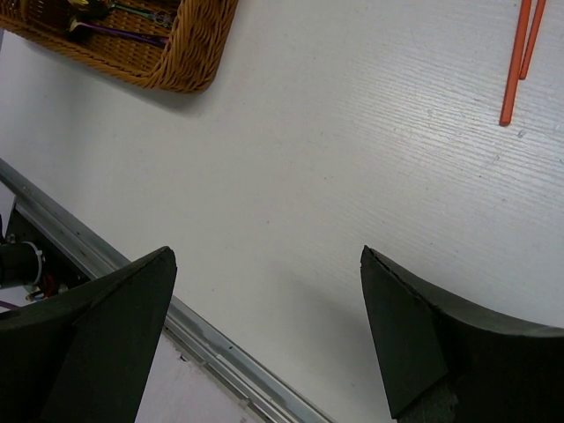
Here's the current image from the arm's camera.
What depth does the camera see the tray at pixel (189, 53) at (m)?
=> 0.33
Find the distance between the aluminium rail at pixel (105, 256) and the camera. Use m.
=> 0.46
What depth does the camera see the surface at (299, 85) at (m)?
=> 0.32
How far does the camera sit from the surface at (422, 364) (m)?
=> 0.09
Give me the depth of the surface at (19, 172). Use m.
=> 0.55
the camera and the surface at (229, 19) less than 0.8 metres apart?
=> yep
